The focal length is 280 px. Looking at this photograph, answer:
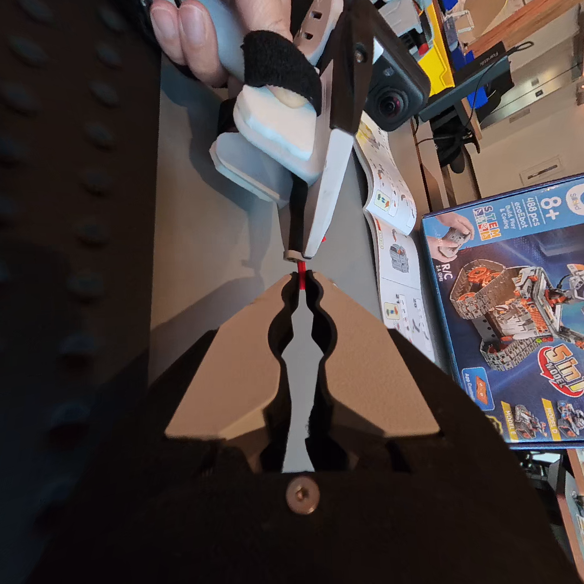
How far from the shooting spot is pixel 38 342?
9.1 centimetres

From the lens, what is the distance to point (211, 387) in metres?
0.076

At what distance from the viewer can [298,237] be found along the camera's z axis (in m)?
0.157

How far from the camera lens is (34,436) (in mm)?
85

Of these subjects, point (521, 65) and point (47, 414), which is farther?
point (521, 65)

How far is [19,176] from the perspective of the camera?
0.324ft

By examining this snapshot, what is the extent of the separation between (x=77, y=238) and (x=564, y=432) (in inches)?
18.92

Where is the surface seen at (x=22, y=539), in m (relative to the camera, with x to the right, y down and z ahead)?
(-0.072, 0.066, 0.078)

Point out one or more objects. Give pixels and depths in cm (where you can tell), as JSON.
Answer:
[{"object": "thin red axle", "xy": [301, 279]}, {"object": "instruction booklet", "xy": [389, 209], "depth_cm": 35.3}, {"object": "blue kit box", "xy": [532, 307], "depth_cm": 34.1}, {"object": "grey table", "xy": [196, 253], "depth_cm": 16.2}]

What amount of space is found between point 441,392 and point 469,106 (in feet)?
8.762

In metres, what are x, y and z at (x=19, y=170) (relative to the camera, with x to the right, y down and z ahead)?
(-0.089, -0.040, 0.100)

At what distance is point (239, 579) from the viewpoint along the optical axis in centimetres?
4.1

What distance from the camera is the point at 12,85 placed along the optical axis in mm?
104

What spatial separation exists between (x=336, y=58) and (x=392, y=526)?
0.186 metres

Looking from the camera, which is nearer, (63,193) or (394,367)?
(394,367)

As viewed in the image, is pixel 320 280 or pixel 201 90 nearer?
pixel 320 280

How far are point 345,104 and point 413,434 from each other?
14.9cm

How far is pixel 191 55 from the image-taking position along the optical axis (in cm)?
14.6
